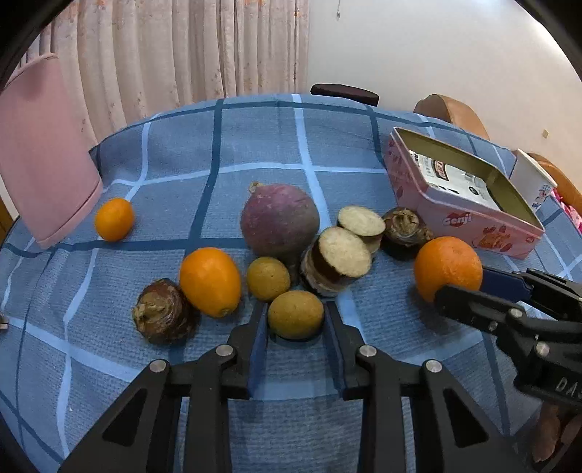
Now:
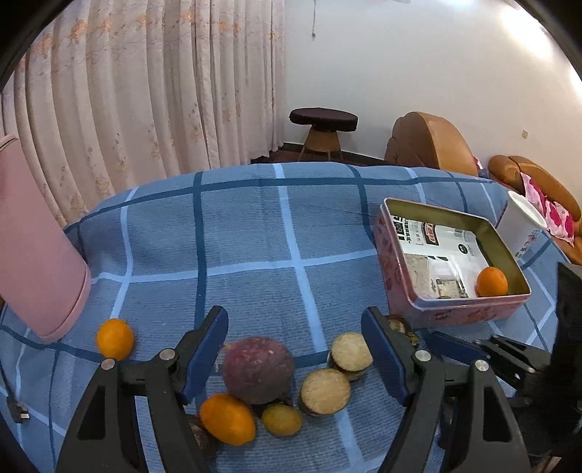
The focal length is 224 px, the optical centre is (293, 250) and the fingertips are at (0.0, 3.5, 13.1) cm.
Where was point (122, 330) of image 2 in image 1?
[125, 208]
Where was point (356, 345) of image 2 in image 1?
[365, 216]
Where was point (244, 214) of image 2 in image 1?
[261, 128]
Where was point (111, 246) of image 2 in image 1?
[128, 158]
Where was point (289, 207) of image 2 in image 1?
[304, 125]
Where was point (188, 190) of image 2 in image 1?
[211, 108]
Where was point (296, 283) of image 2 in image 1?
[306, 182]
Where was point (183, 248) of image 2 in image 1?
[199, 153]
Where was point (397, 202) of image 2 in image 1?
[407, 132]
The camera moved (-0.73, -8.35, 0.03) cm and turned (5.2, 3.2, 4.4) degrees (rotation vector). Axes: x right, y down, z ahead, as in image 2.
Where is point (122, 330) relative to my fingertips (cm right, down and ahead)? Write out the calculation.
In image 1: (125, 208)
Lens distortion: too large to triangulate
Depth ≈ 14.5 cm
Right of the camera ≈ -15.0 cm
Down from the camera ≈ 7.0 cm
Offset = (right, down, depth) − fingertips = (-15.0, 7.0, 14.5) − (0.0, 3.5, 13.1) = (-15.0, 3.5, 1.4) cm
Between the fingers? no
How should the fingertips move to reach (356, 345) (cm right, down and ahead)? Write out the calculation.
In image 1: (365, 216)
Lens distortion: too large to triangulate
Depth ≈ 15.0 cm
Right of the camera ≈ 4.7 cm
Down from the camera ≈ 7.0 cm
Offset = (right, down, depth) − fingertips = (4.7, 7.0, 15.0) − (0.0, 3.5, 13.1) = (4.7, 3.5, 1.9) cm
Between the fingers? no
